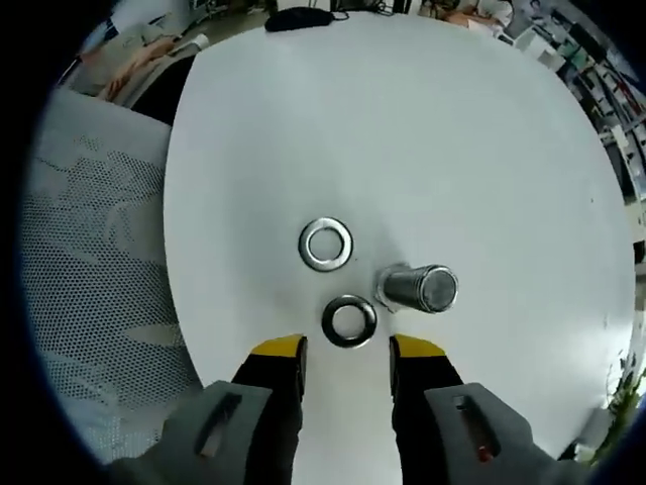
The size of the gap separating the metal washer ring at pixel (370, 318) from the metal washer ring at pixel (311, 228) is 17 mm.
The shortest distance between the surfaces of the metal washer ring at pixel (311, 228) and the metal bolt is 23 mm.
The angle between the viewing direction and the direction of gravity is 10 deg.
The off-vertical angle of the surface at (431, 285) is 79 deg.
